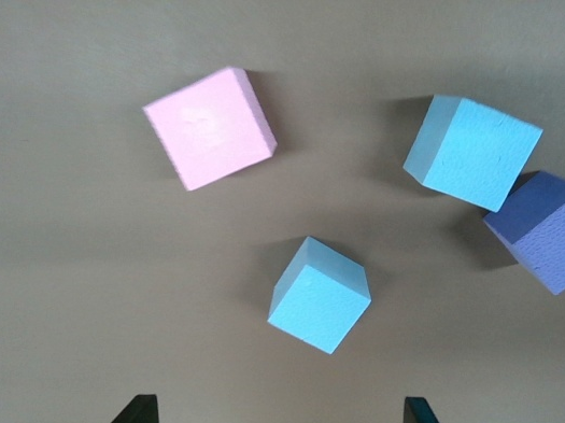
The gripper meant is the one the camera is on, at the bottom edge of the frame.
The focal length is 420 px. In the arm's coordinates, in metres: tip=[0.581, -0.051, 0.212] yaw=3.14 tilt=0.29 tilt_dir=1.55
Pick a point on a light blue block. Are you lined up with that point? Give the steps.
Light blue block: at (321, 295)
Where the gripper would land: (295, 241)
Offset right in the image: about 0.021 m
Offset up in the image: about -0.024 m
Image right, in the arm's axes = (cos(yaw), sin(yaw)) = (cos(3.14), sin(3.14)) = (-1.000, 0.002)
Image up, in the arm's axes = (-sin(yaw), cos(yaw)) = (-0.002, -1.000)
Move = offset right * image right + offset up * image up = 0.021 * (-1.000, 0.002) + (-0.024) * (-0.002, -1.000) = (-0.021, 0.024) m
Target = tip + move = (0.581, -0.051) + (-0.021, 0.024) = (0.560, -0.027) m
Length of the move = sqrt((-0.021)^2 + 0.024^2) = 0.032 m
Lined up (within 0.02 m)? 0.032 >= 0.02, so no
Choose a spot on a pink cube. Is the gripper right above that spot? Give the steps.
Pink cube: at (211, 126)
Where the gripper would land: (295, 241)
Offset right in the image: about -0.050 m
Offset up in the image: about 0.102 m
Image right, in the arm's axes = (cos(yaw), sin(yaw)) = (cos(3.14), sin(3.14)) = (-1.000, 0.002)
Image up, in the arm's axes = (-sin(yaw), cos(yaw)) = (-0.002, -1.000)
Move = offset right * image right + offset up * image up = -0.050 * (-1.000, 0.002) + 0.102 * (-0.002, -1.000) = (0.050, -0.102) m
Target = tip + move = (0.581, -0.051) + (0.050, -0.102) = (0.631, -0.153) m
Length of the move = sqrt(0.050^2 + (-0.102)^2) = 0.114 m
Lined up (within 0.02 m)? 0.114 >= 0.02, so no
